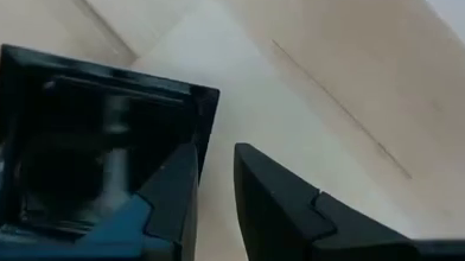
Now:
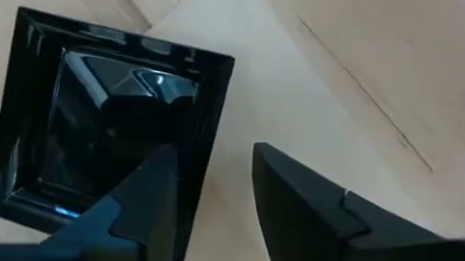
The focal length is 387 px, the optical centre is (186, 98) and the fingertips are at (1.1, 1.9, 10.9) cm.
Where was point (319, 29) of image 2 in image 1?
[294, 51]
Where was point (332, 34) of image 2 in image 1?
[307, 56]
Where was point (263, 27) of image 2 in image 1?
[242, 54]
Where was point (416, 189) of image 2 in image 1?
[398, 195]
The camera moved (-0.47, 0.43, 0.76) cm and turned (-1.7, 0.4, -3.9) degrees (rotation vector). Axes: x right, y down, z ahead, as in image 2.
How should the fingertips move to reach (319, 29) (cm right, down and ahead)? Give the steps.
Same point in image 1: (294, 51)
Lens distortion: small
With the camera's turn undone = (294, 51) rotated by (1.7, -0.4, 3.9) degrees = (295, 47)
Shift in x = 295 - 319 = -24 px
Pixels from centre = 295 - 186 = 109 px
Depth = (focal length · move right - pixels from centre · move ahead) / shift = (387 · (-0.47) - 109 · 0.76) / (-24) = (-181.89 - 82.84) / (-24) = -264.73 / (-24) = 11.0 cm
Right of the camera = (x - centre x) · depth / focal length = (319 - 186) · 11.0 / 387 = 3.8 cm
Down from the camera = (y - centre y) · depth / focal length = (29 - 98) · 11.0 / 387 = -2.0 cm
From the fingertips = (right, down, depth) - fingertips = (3.8, -2.0, 11.0) - (1.1, 1.9, 10.9) = (2.7, -3.9, 0.1) cm
Is that point where the fingertips would close? no
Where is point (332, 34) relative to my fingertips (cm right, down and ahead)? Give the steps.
Same point in image 1: (307, 56)
Lens distortion: small
With the camera's turn undone = (307, 56) rotated by (1.7, -0.4, 3.9) degrees = (307, 53)
Shift in x = 307 - 332 = -25 px
Pixels from centre = 307 - 186 = 121 px
Depth = (focal length · move right - pixels from centre · move ahead) / shift = (387 · (-0.47) - 121 · 0.76) / (-25) = (-181.89 - 91.96) / (-25) = -273.85 / (-25) = 11.0 cm
Right of the camera = (x - centre x) · depth / focal length = (332 - 186) · 11.0 / 387 = 4.1 cm
Down from the camera = (y - centre y) · depth / focal length = (34 - 98) · 11.0 / 387 = -1.8 cm
From the fingertips = (right, down, depth) - fingertips = (4.1, -1.8, 11.0) - (1.1, 1.9, 10.9) = (3.0, -3.7, 0.1) cm
Is that point where the fingertips would close? no
